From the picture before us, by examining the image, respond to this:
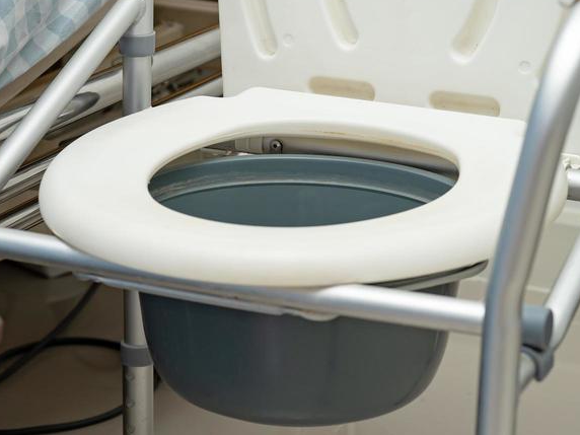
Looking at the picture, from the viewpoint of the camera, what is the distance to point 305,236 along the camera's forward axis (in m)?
1.09

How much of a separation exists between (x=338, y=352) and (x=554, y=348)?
250 millimetres

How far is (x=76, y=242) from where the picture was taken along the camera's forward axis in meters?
1.13

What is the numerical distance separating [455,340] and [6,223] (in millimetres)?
853

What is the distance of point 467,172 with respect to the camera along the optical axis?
124 cm

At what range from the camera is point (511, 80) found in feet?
4.67

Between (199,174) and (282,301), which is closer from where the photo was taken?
(282,301)

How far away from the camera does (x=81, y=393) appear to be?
1944mm

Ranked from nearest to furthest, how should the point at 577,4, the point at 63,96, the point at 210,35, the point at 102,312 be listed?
the point at 577,4 → the point at 63,96 → the point at 210,35 → the point at 102,312

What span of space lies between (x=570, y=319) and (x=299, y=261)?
0.18 m

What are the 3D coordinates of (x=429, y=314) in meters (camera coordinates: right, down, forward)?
(0.09, 0.06, 1.01)

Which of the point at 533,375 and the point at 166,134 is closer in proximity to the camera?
the point at 533,375

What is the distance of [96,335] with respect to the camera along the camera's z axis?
6.89 feet

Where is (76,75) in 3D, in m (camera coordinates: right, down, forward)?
(-0.18, -0.12, 1.31)

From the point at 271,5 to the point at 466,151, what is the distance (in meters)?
0.31

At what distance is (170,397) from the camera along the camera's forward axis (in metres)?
1.95

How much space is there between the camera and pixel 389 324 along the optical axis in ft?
4.04

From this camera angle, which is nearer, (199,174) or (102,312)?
(199,174)

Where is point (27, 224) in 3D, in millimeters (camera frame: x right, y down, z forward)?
(-270, 7, 1564)

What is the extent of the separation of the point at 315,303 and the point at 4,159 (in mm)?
338

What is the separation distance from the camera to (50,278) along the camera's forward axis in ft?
7.52

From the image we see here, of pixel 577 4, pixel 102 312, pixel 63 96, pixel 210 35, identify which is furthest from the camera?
pixel 102 312

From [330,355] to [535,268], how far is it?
3.47ft
